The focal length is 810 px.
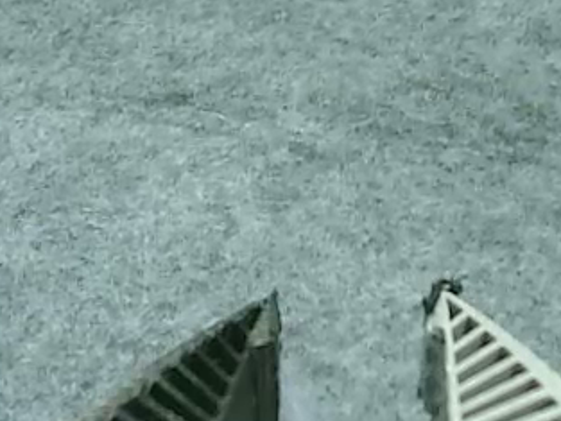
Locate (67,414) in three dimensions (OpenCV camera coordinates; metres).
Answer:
(-0.049, 0.047, 0.191)

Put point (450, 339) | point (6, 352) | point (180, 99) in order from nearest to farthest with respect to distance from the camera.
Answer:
1. point (450, 339)
2. point (6, 352)
3. point (180, 99)

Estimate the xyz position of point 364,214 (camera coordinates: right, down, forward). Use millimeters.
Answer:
(21, 1, 199)

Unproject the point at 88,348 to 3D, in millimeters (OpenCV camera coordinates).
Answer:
(-46, 33, 198)

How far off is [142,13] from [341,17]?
2.48 inches

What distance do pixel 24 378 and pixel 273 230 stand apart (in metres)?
0.070

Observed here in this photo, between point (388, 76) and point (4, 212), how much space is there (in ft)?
0.364

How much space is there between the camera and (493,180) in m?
0.196

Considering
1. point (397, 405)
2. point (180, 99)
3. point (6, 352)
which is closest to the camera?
point (397, 405)

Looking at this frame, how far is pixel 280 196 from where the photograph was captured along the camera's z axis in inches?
8.15

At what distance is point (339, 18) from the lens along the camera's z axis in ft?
0.759

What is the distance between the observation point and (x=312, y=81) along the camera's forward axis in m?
0.222

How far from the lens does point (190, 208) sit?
211 mm

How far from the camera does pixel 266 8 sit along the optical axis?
0.239m

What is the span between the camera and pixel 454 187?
198mm

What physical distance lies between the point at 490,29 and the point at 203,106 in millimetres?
82

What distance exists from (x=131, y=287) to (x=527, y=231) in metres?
0.097

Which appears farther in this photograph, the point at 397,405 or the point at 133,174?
the point at 133,174

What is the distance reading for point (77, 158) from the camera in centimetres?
22.7

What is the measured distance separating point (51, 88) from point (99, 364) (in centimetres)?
9.0

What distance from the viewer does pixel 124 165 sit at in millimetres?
222

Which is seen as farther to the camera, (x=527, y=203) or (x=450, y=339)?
(x=527, y=203)

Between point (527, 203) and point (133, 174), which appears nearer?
point (527, 203)
